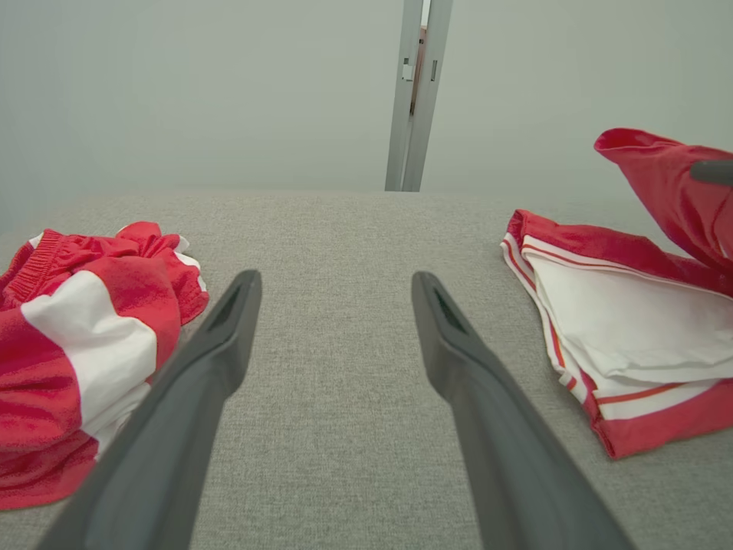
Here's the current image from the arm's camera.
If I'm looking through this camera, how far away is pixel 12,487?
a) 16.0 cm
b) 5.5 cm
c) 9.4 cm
a
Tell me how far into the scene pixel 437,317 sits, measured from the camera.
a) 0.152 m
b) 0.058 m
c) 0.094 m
c
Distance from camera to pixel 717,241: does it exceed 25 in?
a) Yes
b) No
b
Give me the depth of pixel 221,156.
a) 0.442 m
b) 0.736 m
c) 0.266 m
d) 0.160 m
b
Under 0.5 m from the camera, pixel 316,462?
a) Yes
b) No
a
